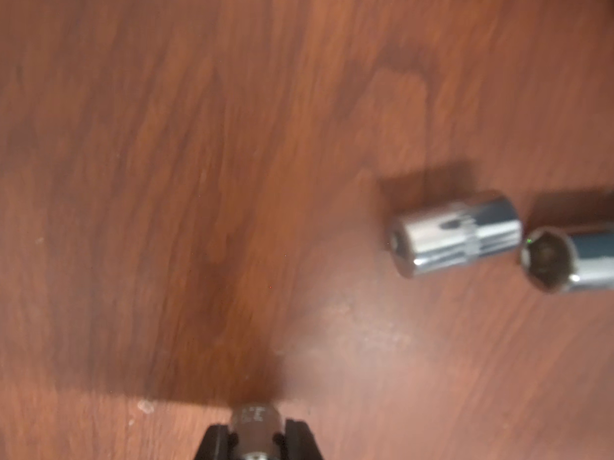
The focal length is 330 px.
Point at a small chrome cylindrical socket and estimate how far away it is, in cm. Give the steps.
Location: (442, 237)
Edge pixels: (447, 204), (463, 264)
Span in the image = sqrt((463 - 447)**2 + (264 - 204)**2) = 62 px
Real span ~ 1.4 cm
Depth = focal length * real span / span in the image = 330 * 1.4 / 62 = 7.5 cm
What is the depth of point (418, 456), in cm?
12.1
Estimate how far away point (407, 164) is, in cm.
8.8
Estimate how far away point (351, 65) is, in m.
0.080
